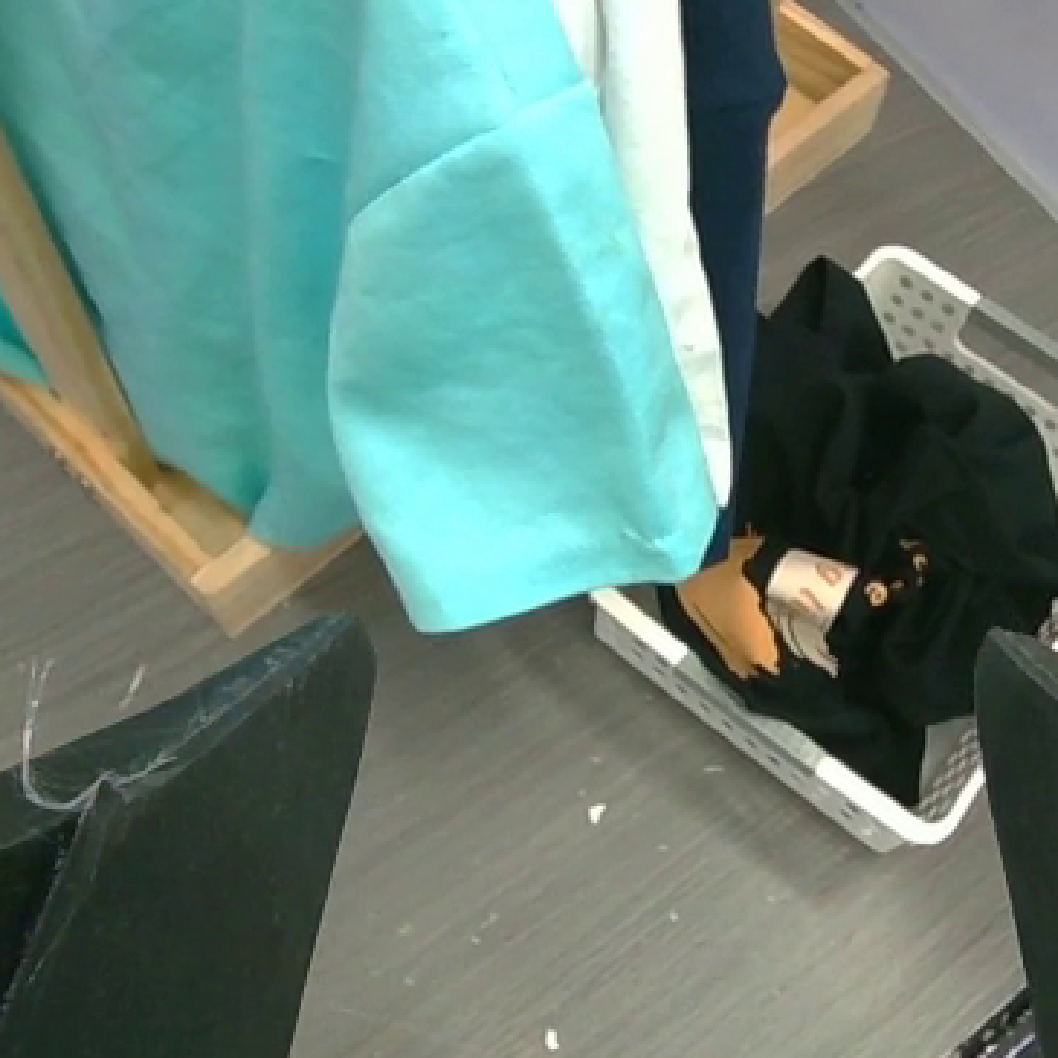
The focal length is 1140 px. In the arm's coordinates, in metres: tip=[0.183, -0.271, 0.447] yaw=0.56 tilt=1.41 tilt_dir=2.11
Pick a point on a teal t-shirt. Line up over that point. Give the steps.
Teal t-shirt: at (291, 94)
Going straight down, the gripper lands at: (544, 1029)
Offset right in the image ≈ -0.089 m
Offset up in the image ≈ 0.178 m
Image right, in the arm's axes = (cos(yaw), sin(yaw)) = (cos(0.56), sin(0.56)) = (0.847, 0.531)
Image up, in the arm's axes = (-sin(yaw), cos(yaw)) = (-0.531, 0.847)
Move = offset right × image right + offset up × image up = -0.089 × (0.847, 0.531) + 0.178 × (-0.531, 0.847) = (-0.170, 0.104) m
New position = tip + move = (0.183, -0.271) + (-0.170, 0.104) = (0.013, -0.167) m
Length of the move = √((-0.170)² + 0.104²) = 0.199 m
Lined up already (within 0.02 m)? 0.199 ≥ 0.02, so no
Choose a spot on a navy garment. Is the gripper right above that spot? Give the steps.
Navy garment: at (729, 21)
Going straight down, the gripper lands at: (544, 1029)
Offset right in the image ≈ 0.021 m
Offset up in the image ≈ 0.209 m
Image right, in the arm's axes = (cos(yaw), sin(yaw)) = (cos(0.56), sin(0.56)) = (0.847, 0.531)
Image up, in the arm's axes = (-sin(yaw), cos(yaw)) = (-0.531, 0.847)
Move = offset right × image right + offset up × image up = 0.021 × (0.847, 0.531) + 0.209 × (-0.531, 0.847) = (-0.093, 0.188) m
New position = tip + move = (0.183, -0.271) + (-0.093, 0.188) = (0.090, -0.083) m
Length of the move = √((-0.093)² + 0.188²) = 0.210 m
Lined up (within 0.02 m)? 0.210 ≥ 0.02, so no
